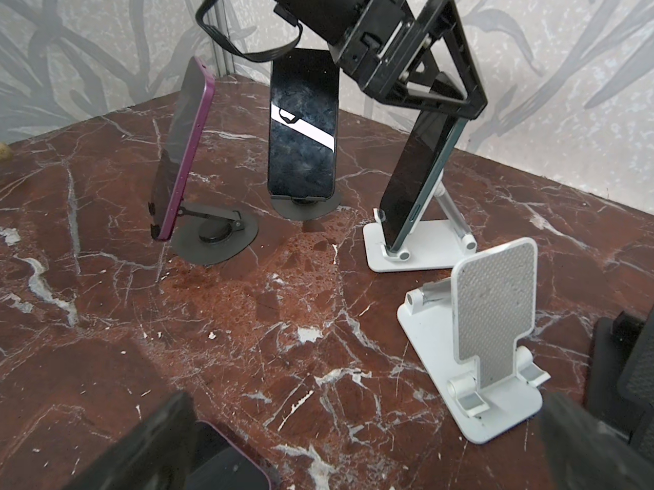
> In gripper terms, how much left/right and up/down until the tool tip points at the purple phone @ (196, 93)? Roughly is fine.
Left: 5 inches / up: 2 inches.
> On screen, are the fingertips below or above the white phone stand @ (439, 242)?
Below.
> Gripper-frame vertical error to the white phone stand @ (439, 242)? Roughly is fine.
Down: 4 inches.
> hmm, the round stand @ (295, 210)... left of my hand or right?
Left.
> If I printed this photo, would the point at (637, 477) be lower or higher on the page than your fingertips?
Lower.
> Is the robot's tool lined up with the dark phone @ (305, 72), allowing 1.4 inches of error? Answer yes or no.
No.
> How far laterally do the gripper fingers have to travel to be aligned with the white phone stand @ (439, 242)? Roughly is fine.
Right: 3 inches.
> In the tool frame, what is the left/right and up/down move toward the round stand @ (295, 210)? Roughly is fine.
Left: 3 inches / down: 4 inches.
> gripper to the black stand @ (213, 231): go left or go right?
Left.
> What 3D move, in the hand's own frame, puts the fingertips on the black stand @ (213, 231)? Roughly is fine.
Left: 6 inches / down: 4 inches / forward: 10 inches.
